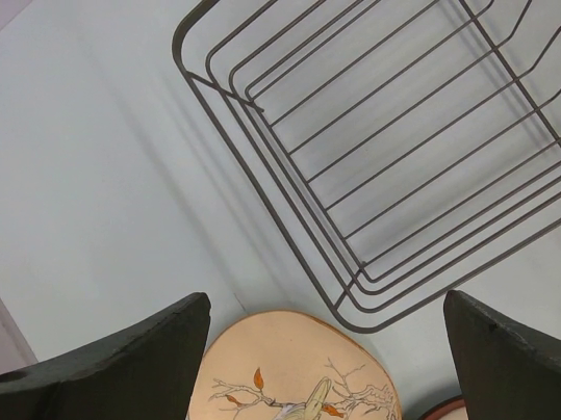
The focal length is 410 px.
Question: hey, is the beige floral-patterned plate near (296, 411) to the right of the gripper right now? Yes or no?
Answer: no

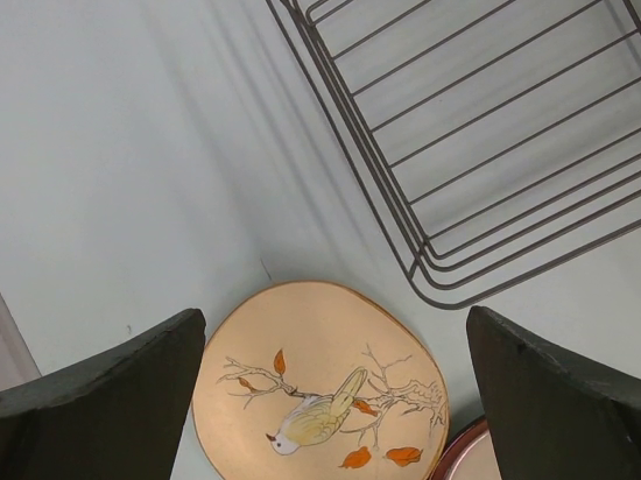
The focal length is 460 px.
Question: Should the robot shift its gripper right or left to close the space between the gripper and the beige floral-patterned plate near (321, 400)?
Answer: left

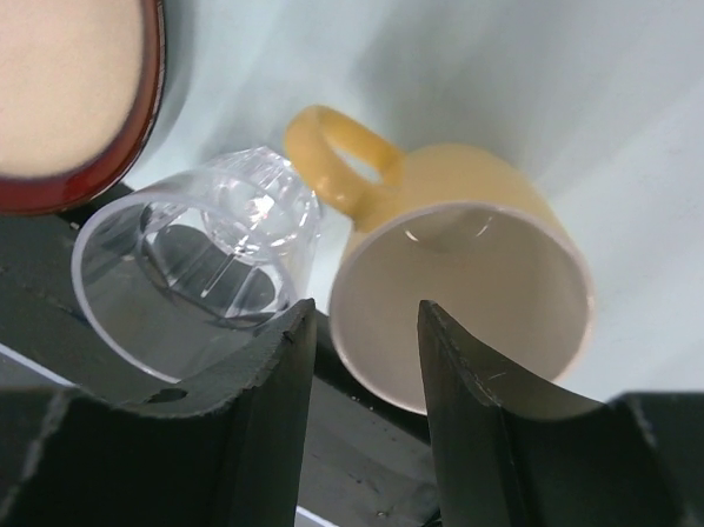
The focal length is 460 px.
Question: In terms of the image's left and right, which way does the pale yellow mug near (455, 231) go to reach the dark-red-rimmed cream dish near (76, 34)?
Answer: left

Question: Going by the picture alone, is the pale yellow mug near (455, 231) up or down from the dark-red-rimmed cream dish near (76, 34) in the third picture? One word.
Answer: down

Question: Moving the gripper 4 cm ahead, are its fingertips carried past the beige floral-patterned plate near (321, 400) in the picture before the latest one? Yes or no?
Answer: no

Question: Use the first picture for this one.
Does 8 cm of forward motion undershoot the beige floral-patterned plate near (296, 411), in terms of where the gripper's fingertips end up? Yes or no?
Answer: no

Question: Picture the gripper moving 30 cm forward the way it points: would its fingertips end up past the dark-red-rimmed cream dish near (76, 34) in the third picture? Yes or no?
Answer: yes

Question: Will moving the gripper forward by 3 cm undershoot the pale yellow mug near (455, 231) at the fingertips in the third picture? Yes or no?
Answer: yes

